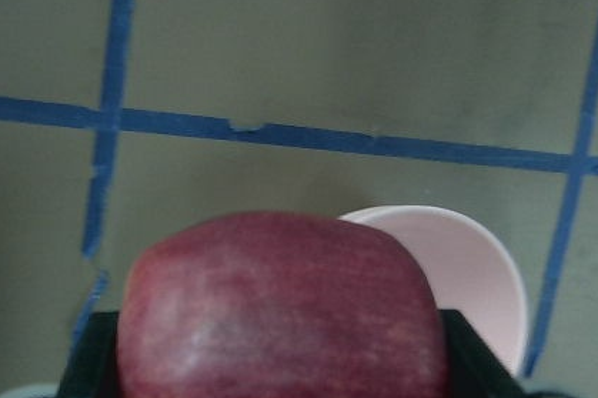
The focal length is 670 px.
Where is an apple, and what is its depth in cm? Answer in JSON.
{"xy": [281, 341], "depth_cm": 12.2}
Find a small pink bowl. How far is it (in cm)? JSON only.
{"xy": [468, 267], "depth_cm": 30.6}
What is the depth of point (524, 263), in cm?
35.5
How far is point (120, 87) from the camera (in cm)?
29.2
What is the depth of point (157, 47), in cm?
29.3
